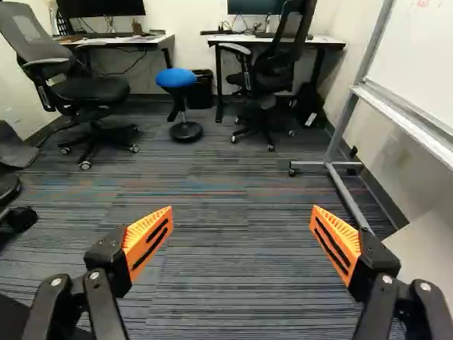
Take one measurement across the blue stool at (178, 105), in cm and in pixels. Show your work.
Physical size ≈ 59.7 cm
Edges: (174, 68), (183, 140)
Size in pixels = √((183 − 174)² + (140 − 68)²) = 73 px
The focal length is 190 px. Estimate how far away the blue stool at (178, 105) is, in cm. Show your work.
Depth = focal length × physical size ÷ size in pixels = 190 × 59.7 ÷ 73 = 155.4 cm
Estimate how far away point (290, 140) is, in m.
1.861
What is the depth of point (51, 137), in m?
1.852
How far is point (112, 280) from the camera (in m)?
0.108
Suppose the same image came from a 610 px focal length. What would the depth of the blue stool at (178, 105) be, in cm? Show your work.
Depth = focal length × physical size ÷ size in pixels = 610 × 59.7 ÷ 73 = 498.9 cm
